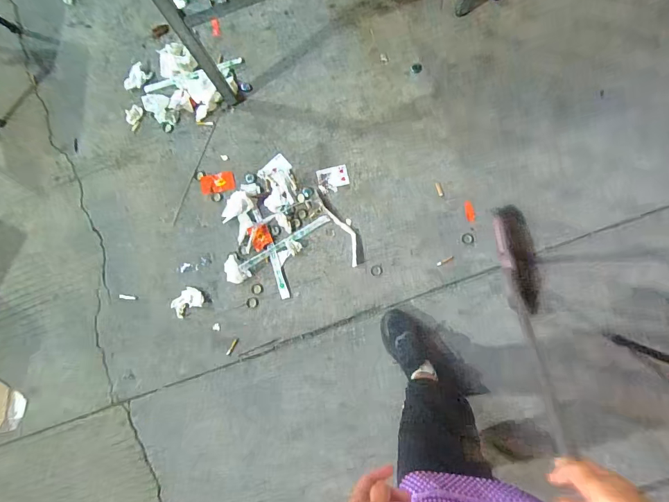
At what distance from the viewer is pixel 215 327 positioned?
1098 millimetres

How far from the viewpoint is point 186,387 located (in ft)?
3.669

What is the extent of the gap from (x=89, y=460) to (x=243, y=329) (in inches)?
23.58

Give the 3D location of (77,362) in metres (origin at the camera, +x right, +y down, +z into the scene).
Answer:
(-0.759, 0.330, 1.167)

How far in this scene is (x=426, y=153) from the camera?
1114 millimetres

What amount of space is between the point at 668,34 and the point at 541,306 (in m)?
0.871

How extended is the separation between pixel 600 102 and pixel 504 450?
98.6 cm

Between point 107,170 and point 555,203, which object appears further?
point 107,170

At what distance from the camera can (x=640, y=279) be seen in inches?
40.70

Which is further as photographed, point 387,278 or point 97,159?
point 97,159

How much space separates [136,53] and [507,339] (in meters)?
1.379

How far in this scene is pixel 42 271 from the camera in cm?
114.9

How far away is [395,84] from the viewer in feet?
3.763

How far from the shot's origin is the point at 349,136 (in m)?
1.135

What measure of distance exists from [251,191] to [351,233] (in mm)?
315

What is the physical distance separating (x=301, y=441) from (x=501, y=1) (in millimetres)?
1399

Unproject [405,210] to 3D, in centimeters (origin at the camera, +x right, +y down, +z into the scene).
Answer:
(20.4, -11.5, 110.0)

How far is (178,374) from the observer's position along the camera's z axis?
1.112 m

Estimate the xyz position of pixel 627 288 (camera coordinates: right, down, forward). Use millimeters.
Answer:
(784, 99, 1027)

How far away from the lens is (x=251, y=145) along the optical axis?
1.149 metres
